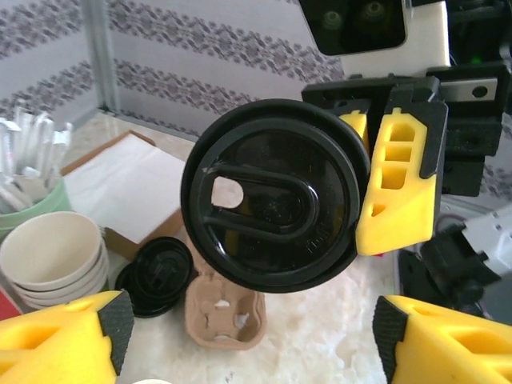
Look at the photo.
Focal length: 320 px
Distance and direction, both horizontal and vertical, from the gripper's aim to the black lid at (276, 196) in mm? Lining up the fingers on the black lid at (276, 196) means moving them 10mm to the right and 12mm up.
would 77mm of forward travel leave the gripper short of the black lid at (276, 196)
(yes/no) No
